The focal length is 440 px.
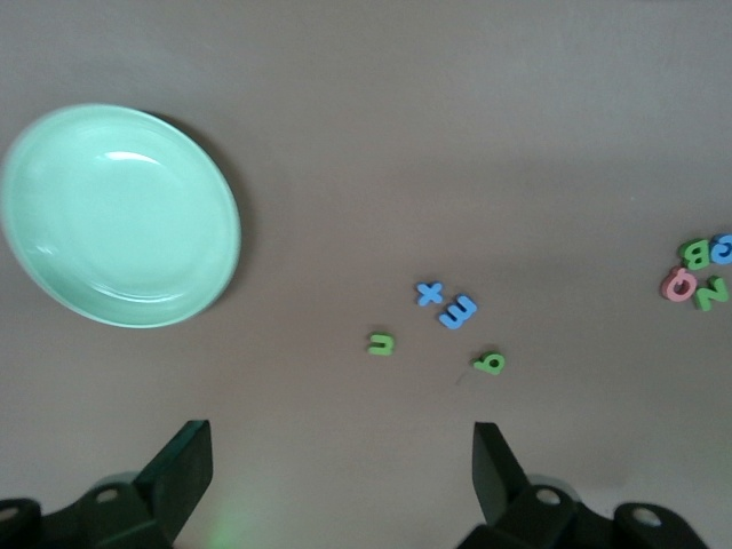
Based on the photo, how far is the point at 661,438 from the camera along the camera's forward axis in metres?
0.554

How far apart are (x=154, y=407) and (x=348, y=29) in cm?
42.9

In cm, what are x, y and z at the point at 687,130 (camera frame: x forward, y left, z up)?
(42.1, -30.5, 14.2)

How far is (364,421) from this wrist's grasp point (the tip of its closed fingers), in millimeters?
362

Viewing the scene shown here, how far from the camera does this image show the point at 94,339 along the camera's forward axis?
1.480 ft

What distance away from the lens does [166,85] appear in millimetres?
375

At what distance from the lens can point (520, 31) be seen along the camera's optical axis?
0.381 m

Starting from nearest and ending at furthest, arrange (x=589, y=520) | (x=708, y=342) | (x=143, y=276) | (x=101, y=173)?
1. (x=589, y=520)
2. (x=101, y=173)
3. (x=143, y=276)
4. (x=708, y=342)

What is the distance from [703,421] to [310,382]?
1.613ft

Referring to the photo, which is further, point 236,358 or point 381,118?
point 236,358

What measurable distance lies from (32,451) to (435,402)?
45.7 cm

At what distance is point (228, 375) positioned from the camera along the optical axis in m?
0.477

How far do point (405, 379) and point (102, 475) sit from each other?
37.0 centimetres

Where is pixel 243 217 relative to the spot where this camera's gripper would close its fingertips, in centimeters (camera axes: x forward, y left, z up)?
(25.4, 10.9, 12.0)

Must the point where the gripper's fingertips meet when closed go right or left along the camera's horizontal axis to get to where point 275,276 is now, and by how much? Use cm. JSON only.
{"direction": "left", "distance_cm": 8.4}

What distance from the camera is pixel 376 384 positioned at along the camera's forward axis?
0.495m

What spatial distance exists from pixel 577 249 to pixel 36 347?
1.853ft

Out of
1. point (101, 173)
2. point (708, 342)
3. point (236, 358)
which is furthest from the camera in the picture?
point (708, 342)

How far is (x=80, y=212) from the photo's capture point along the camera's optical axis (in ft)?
1.321

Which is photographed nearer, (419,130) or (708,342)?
(419,130)

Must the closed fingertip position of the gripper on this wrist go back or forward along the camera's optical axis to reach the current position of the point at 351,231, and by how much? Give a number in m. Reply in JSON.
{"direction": "forward", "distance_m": 0.268}

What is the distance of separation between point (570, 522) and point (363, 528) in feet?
1.797

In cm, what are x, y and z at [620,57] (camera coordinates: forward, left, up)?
(39.4, -22.5, 19.9)

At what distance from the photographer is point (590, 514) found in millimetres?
106

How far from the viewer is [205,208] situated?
40.6 cm

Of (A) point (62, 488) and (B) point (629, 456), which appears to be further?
(B) point (629, 456)

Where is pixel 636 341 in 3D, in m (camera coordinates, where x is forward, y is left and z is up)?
(0.501, -0.304, -0.071)
